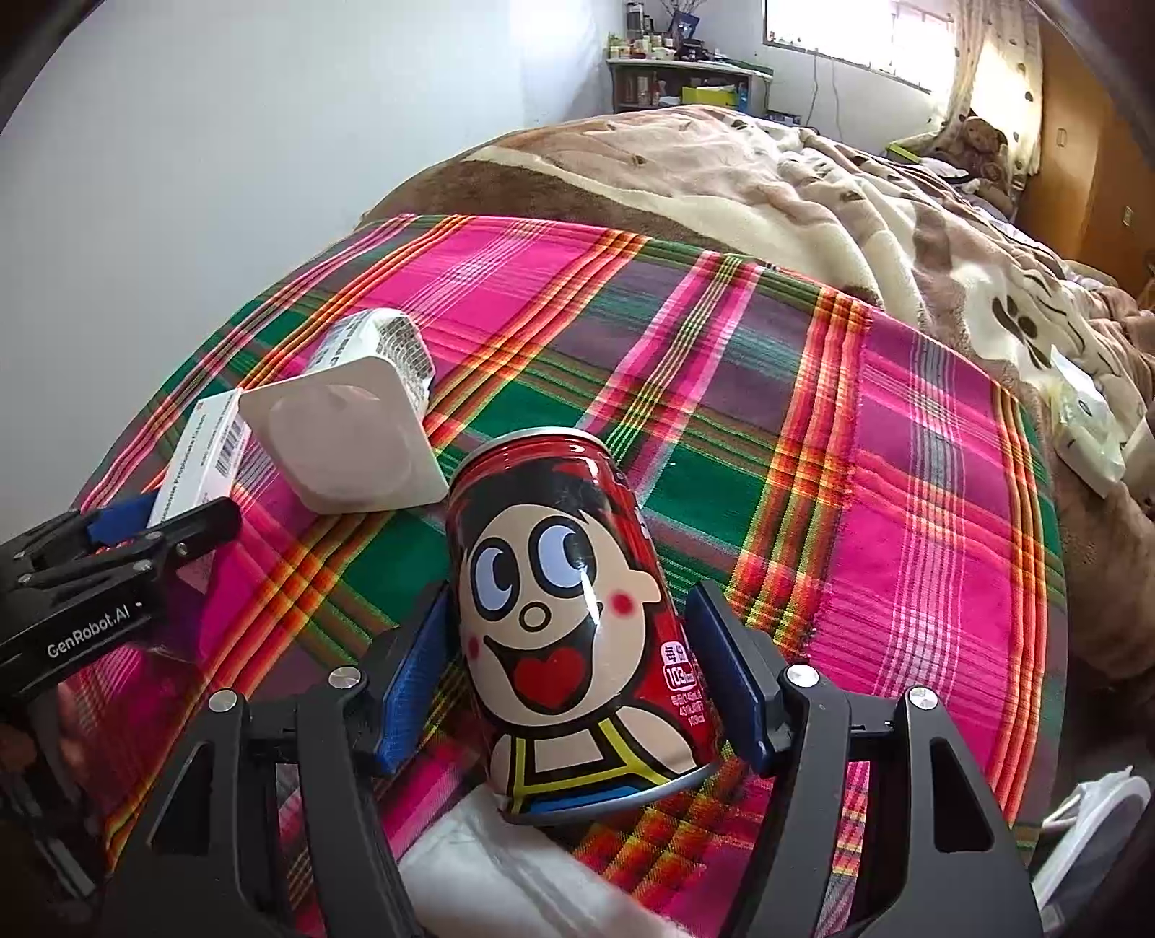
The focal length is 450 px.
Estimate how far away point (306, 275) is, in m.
0.287
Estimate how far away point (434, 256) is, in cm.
27.1
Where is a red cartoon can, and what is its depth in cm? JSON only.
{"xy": [595, 711], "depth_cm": 7.5}
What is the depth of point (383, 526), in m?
0.151
